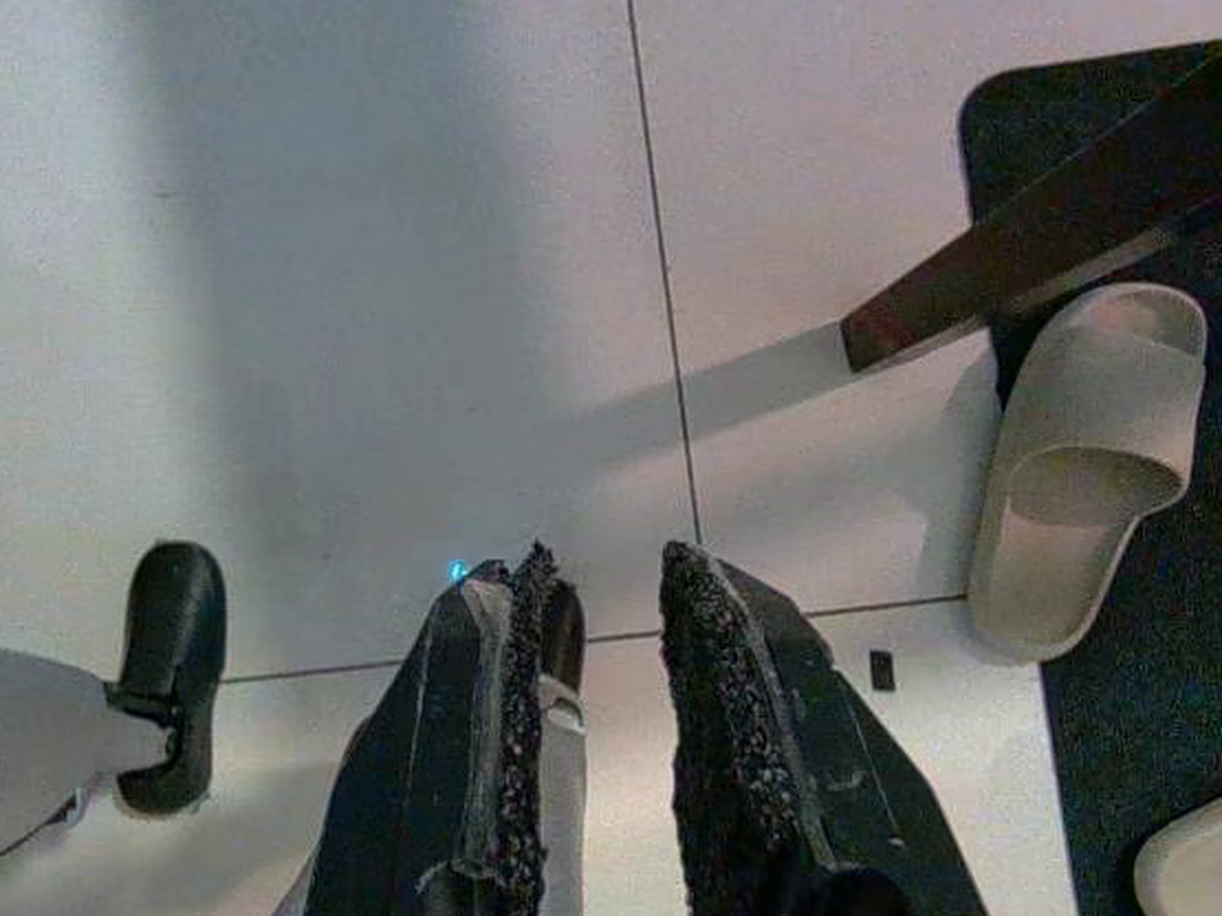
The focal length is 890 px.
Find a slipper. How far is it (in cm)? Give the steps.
Location: (1079, 465)
Opposite edges: (1043, 659), (1137, 283)
Span in pixels = sqrt((1137 - 1043)^2 + (659 - 283)^2) = 388 px
Actual span: about 25.5 cm
Distance from the camera = focal length * actual span / span in pixels = 890 * 25.5 / 388 = 58.5 cm
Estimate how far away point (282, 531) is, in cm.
64.0
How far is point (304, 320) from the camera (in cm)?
65.9
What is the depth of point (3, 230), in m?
0.678
